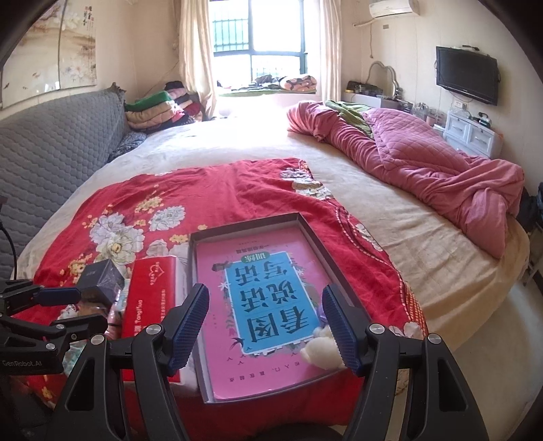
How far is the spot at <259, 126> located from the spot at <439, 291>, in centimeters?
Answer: about 133.5 centimeters
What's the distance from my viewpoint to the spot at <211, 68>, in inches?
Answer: about 75.7 inches
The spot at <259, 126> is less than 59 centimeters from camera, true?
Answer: no
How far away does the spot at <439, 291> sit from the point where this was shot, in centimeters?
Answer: about 28.0 centimeters
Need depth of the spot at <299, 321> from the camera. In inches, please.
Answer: about 10.8 inches
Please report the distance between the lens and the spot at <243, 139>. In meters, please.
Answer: about 1.021 meters
